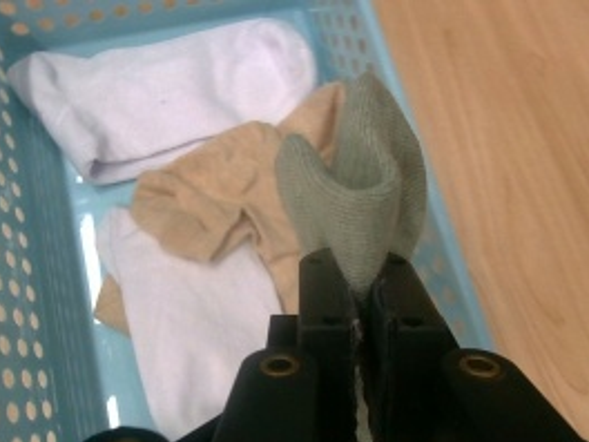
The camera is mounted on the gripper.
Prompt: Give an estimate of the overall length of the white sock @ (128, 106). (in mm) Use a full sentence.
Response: Measured along its longest side, the white sock @ (128, 106) is about 164 mm.

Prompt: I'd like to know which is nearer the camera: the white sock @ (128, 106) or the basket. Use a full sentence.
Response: Of the white sock @ (128, 106) and the basket, the camera is closer to the basket.

